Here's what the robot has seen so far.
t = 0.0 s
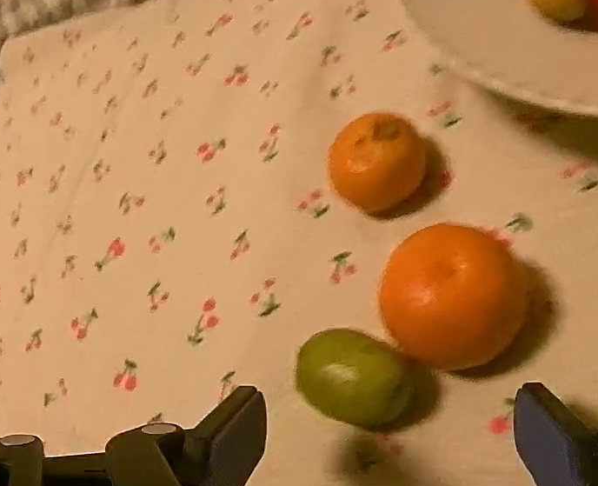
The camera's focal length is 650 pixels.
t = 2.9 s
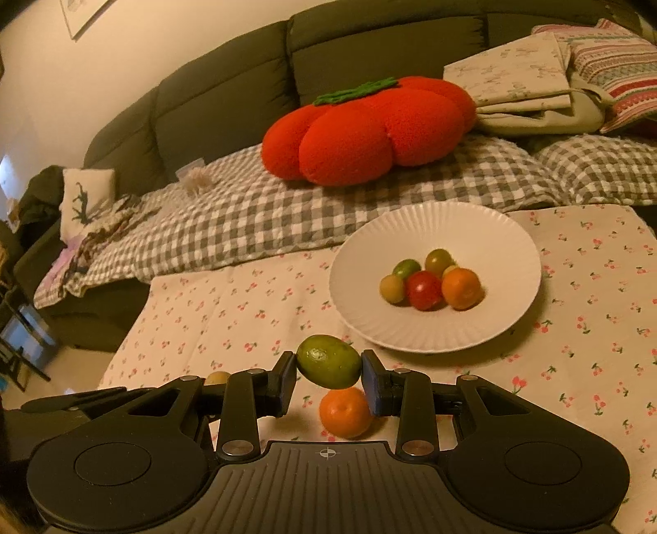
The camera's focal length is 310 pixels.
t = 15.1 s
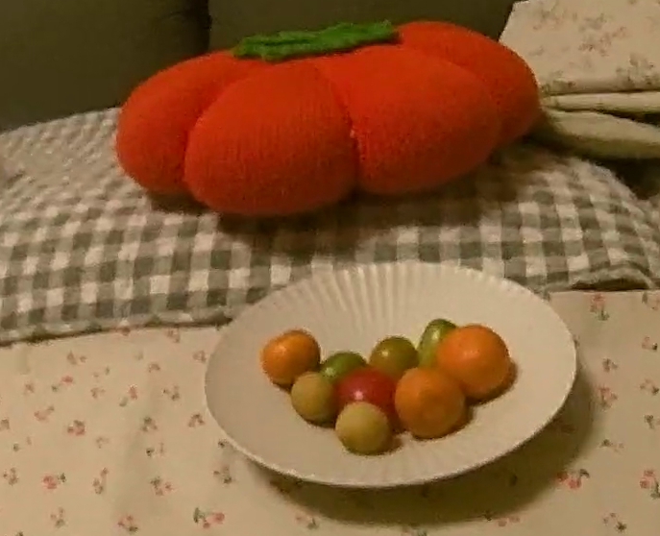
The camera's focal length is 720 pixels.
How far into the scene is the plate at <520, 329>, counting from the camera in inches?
16.6 inches.
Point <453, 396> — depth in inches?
14.4 inches.
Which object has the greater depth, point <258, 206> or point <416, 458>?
Point <258, 206>.
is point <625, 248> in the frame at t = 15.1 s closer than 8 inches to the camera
Nope.
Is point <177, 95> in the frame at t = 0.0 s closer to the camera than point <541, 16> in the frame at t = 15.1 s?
Yep.
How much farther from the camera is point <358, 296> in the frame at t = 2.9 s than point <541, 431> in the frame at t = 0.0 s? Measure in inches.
7.6 inches.
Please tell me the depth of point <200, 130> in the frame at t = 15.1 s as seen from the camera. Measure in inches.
20.5 inches.
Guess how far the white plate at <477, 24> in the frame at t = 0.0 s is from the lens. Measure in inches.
8.7 inches.
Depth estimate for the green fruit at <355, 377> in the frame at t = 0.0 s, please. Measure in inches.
6.9 inches.
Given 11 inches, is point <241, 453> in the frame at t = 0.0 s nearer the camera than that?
Yep.
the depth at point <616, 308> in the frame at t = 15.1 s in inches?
18.0 inches.
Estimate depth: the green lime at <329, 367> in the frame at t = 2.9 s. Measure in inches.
4.9 inches.
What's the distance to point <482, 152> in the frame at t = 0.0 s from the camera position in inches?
8.7 inches.
